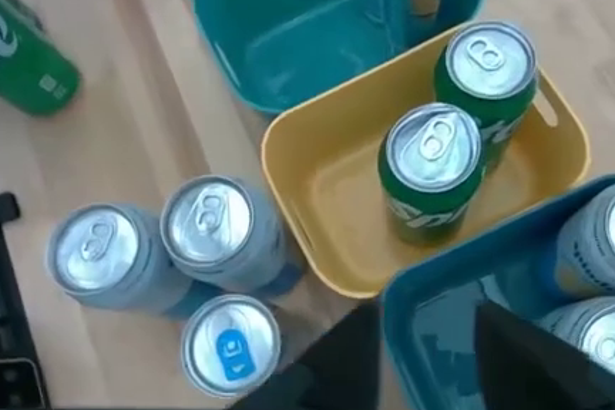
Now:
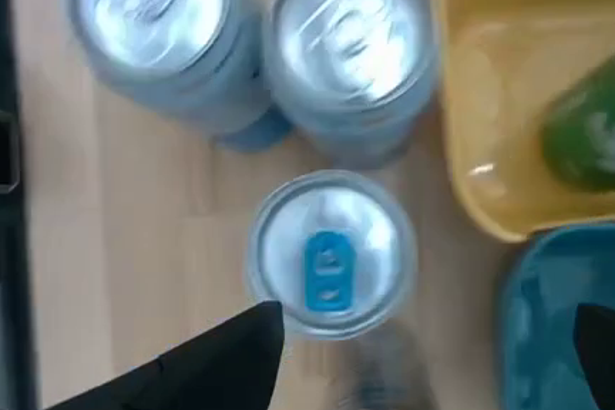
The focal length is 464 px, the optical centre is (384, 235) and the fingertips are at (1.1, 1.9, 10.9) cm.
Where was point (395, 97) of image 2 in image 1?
[244, 244]
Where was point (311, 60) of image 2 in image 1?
[192, 242]
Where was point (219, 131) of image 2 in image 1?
[165, 308]
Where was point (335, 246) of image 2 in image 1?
[232, 338]
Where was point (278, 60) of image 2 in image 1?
[174, 248]
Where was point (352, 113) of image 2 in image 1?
[225, 262]
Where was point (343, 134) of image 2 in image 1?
[227, 276]
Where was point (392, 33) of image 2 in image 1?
[231, 212]
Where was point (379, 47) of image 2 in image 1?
[227, 222]
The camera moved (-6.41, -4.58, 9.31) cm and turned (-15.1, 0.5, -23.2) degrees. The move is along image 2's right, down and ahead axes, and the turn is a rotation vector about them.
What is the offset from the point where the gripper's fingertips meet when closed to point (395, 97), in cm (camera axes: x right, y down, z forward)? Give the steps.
In image 1: (244, 244)
Lens distortion: small
With the camera's turn undone = (244, 244) rotated by (15.1, -0.5, 23.2) degrees = (267, 62)
Disparity in x = 267 − 395 = -128 px
Pixels from centre = 267 − 384 = -117 px
Depth = (focal length × move right − pixels from centre × move ahead) / disparity = (464 × (-6.41) − (-117) × 9.31) / (-128) = (-2974.24 − (-1089.27)) / (-128) = -1884.97 / (-128) = 14.7 cm
Right of the camera = (x − centre x) × depth / focal length = (395 − 384) × 14.7 / 464 = 0.3 cm
Down from the camera = (y − centre y) × depth / focal length = (97 − 235) × 14.7 / 464 = -4.4 cm
Offset = (right, down, depth) − fingertips = (0.3, -4.4, 14.7) − (1.1, 1.9, 10.9) = (-0.8, -6.3, 3.8) cm
Between the fingers? no
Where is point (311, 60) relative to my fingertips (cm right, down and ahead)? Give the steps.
In image 1: (192, 242)
Lens distortion: small
With the camera's turn undone = (192, 242) rotated by (15.1, -0.5, 23.2) degrees = (216, 37)
Disparity in x = 216 − 311 = -95 px
Pixels from centre = 216 − 384 = -168 px
Depth = (focal length × move right − pixels from centre × move ahead) / disparity = (464 × (-6.41) − (-168) × 9.31) / (-95) = (-2974.24 − (-1564.08)) / (-95) = -1410.16 / (-95) = 14.8 cm
Right of the camera = (x − centre x) × depth / focal length = (311 − 384) × 14.8 / 464 = -2.3 cm
Down from the camera = (y − centre y) × depth / focal length = (60 − 235) × 14.8 / 464 = -5.6 cm
Offset = (right, down, depth) − fingertips = (-2.3, -5.6, 14.8) − (1.1, 1.9, 10.9) = (-3.4, -7.5, 3.9) cm
Between the fingers? no
